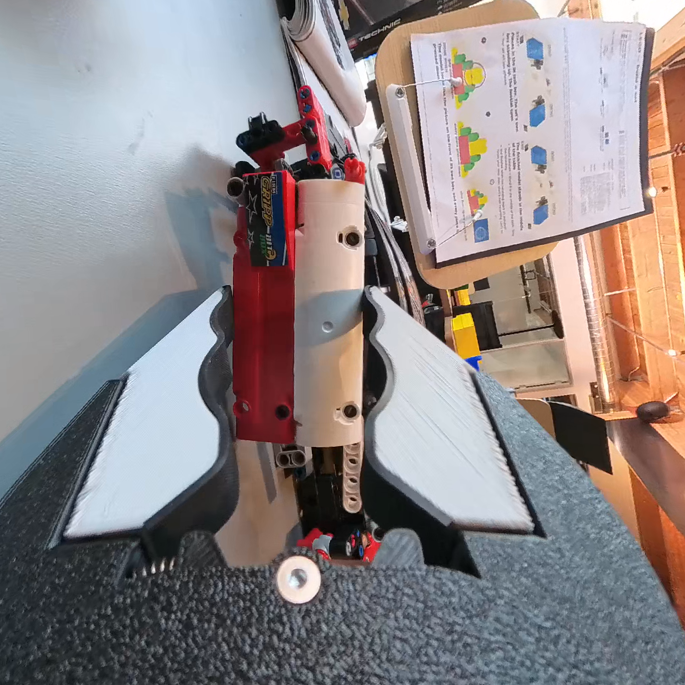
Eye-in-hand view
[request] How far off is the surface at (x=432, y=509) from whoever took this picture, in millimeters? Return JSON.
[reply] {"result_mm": 67}
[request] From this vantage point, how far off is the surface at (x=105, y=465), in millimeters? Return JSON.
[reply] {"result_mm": 67}
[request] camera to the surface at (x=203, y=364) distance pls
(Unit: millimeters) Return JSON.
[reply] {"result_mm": 93}
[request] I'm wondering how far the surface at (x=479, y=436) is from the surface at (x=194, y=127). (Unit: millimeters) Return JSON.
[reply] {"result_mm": 171}
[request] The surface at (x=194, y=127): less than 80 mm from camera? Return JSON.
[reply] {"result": false}
